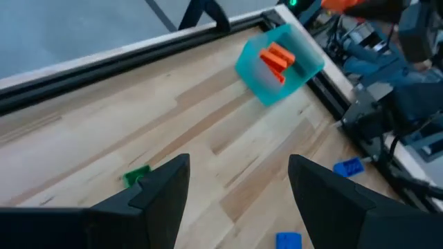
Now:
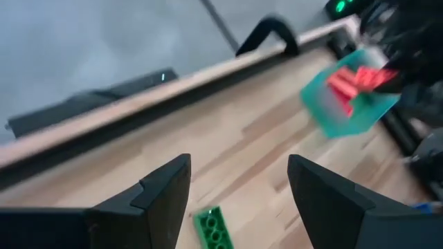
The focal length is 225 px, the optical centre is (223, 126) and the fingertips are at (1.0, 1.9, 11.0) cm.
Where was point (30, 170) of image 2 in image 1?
out of view
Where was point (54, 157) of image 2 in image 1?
out of view
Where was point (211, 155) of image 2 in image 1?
[143, 120]
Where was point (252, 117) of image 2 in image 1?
[186, 87]
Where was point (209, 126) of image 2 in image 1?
[140, 93]
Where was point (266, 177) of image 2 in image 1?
[203, 141]
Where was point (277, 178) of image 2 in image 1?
[214, 142]
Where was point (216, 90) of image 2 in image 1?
[147, 60]
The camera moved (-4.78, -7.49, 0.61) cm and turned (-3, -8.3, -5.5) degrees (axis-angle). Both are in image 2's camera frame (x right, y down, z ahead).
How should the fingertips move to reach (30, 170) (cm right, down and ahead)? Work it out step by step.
In image 1: out of view, so can't triangulate
Depth ≈ 23.4 cm
Right of the camera ≈ -20.4 cm
Down from the camera ≈ 4.6 cm
Offset = (right, down, depth) − fingertips = (-20.4, 4.6, 23.4) − (1.0, 1.9, 11.0) = (-21.4, 2.7, 12.4) cm
Between the fingers? no
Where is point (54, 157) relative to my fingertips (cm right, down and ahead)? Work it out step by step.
In image 1: out of view, so can't triangulate
Depth ≈ 24.6 cm
Right of the camera ≈ -18.7 cm
Down from the camera ≈ 3.4 cm
Offset = (right, down, depth) − fingertips = (-18.7, 3.4, 24.6) − (1.0, 1.9, 11.0) = (-19.7, 1.5, 13.6) cm
Between the fingers? no
